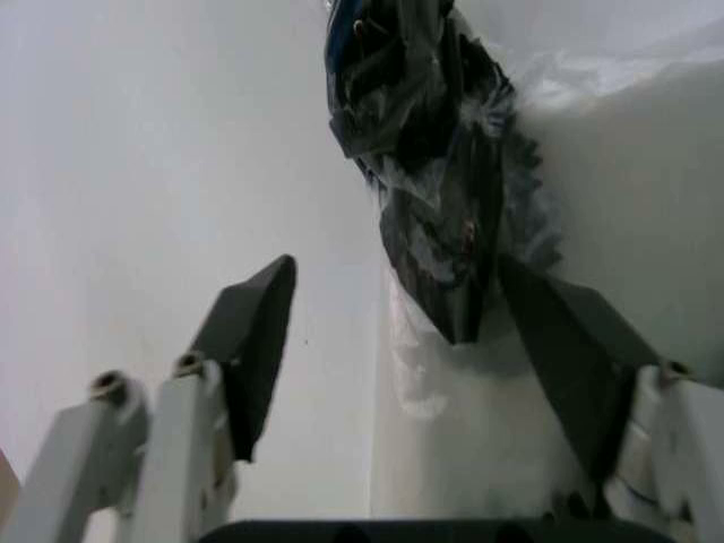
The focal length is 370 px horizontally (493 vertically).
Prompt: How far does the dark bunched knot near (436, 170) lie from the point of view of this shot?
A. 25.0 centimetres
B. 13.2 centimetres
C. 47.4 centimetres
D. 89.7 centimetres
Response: B

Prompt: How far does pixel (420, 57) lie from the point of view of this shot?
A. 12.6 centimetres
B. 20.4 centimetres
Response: A

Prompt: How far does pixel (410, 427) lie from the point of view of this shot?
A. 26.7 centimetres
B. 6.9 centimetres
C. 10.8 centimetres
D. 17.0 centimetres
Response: D

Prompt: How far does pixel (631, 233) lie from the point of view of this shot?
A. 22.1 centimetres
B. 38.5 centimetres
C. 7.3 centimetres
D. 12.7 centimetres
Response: D

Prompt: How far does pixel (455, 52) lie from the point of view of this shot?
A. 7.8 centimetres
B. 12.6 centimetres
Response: B

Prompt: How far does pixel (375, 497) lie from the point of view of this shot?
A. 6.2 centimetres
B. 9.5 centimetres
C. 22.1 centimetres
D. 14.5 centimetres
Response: C

